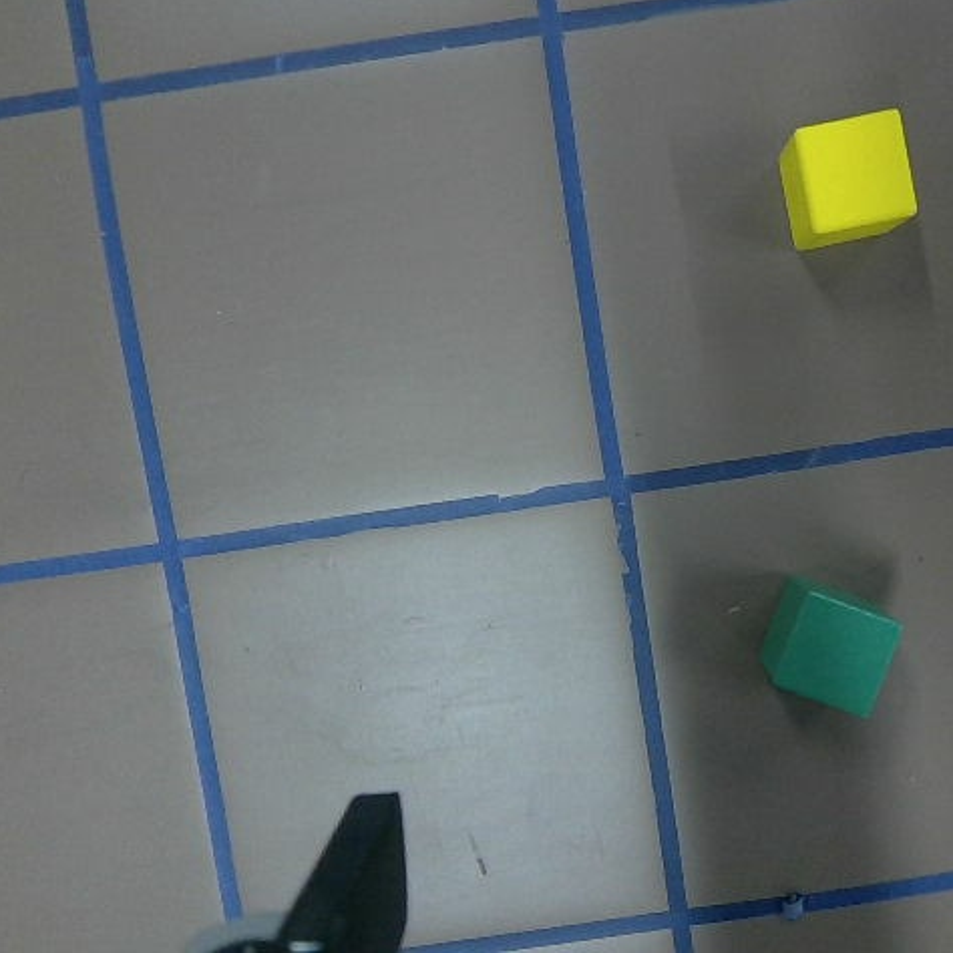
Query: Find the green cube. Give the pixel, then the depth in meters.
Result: (829, 644), 0.446 m
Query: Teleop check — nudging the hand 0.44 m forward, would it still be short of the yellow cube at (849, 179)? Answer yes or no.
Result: no
